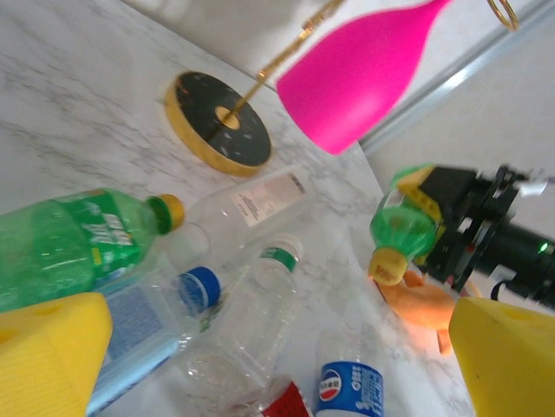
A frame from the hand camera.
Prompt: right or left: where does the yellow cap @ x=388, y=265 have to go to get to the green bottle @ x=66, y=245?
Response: left

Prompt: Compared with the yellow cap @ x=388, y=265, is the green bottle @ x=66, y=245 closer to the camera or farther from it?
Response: closer

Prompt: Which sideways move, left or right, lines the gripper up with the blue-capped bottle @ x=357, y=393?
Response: right

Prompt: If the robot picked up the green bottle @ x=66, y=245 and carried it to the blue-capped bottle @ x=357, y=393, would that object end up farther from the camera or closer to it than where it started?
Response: farther

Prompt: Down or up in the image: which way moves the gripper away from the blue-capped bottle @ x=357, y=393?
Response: up

